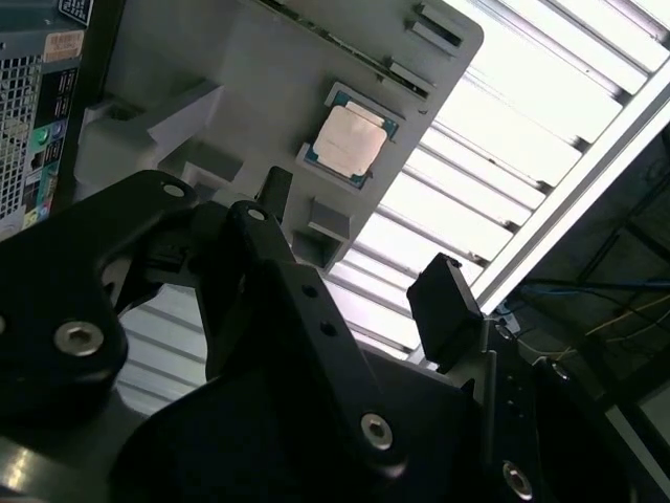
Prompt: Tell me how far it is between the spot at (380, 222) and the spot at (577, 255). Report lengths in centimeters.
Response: 116.6 centimeters

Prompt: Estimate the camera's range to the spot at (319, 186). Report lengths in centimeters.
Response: 32.4 centimeters

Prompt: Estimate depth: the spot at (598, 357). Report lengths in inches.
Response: 54.2 inches

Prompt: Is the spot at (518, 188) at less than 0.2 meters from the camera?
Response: nope

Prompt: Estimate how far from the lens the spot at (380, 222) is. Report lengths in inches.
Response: 13.6 inches

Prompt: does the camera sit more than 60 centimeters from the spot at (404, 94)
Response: nope

